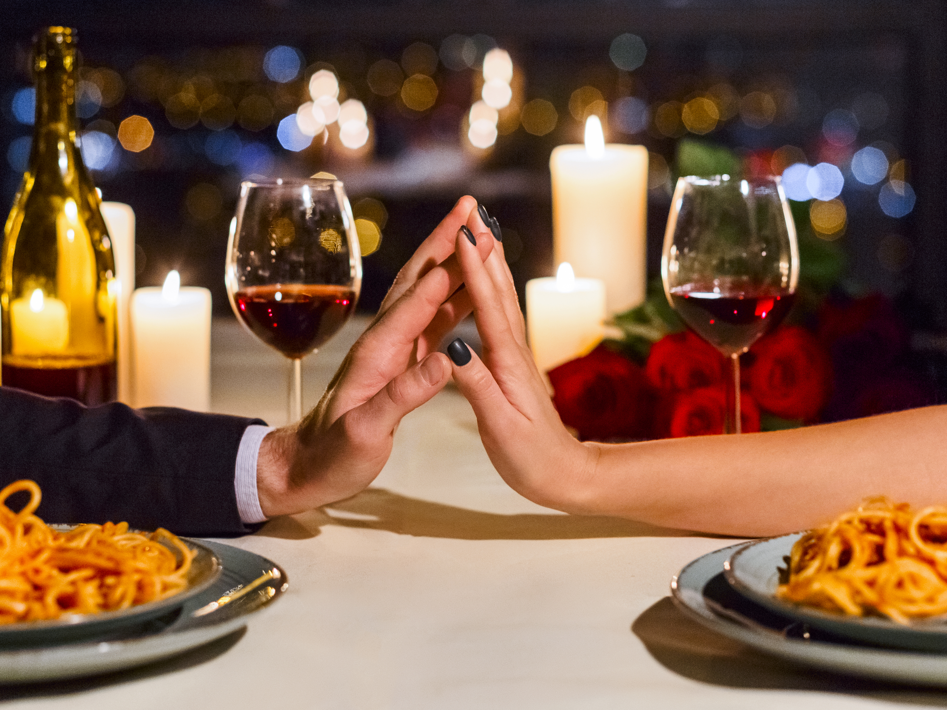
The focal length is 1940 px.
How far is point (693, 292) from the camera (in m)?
1.26
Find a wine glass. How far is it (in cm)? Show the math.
Pixel: (731, 264)
Endpoints: (728, 176), (736, 431)
Apparent span = √((736 - 728)² + (431 - 176)²) = 255 px
Real span ≈ 16.6 cm
Depth = focal length × real span / apparent span = 1940 × 16.6 / 255 = 126.3 cm
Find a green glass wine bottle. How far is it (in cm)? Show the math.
Pixel: (57, 250)
Endpoints: (53, 27), (60, 394)
Apparent span = √((60 - 53)² + (394 - 27)²) = 367 px
Real span ≈ 28.1 cm
Depth = focal length × real span / apparent span = 1940 × 28.1 / 367 = 148.5 cm
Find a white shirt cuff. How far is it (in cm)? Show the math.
Pixel: (249, 474)
Endpoints: (248, 524), (251, 425)
Apparent span = √((251 - 248)² + (524 - 425)²) = 99 px
Real span ≈ 5.9 cm
Depth = focal length × real span / apparent span = 1940 × 5.9 / 99 = 115.6 cm
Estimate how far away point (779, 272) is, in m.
1.26
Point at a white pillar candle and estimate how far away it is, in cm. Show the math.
Pixel: (126, 283)
Endpoints: (119, 202), (126, 402)
Apparent span = √((126 - 119)² + (402 - 202)²) = 200 px
Real span ≈ 17.6 cm
Depth = focal length × real span / apparent span = 1940 × 17.6 / 200 = 170.7 cm
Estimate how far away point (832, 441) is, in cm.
111.8
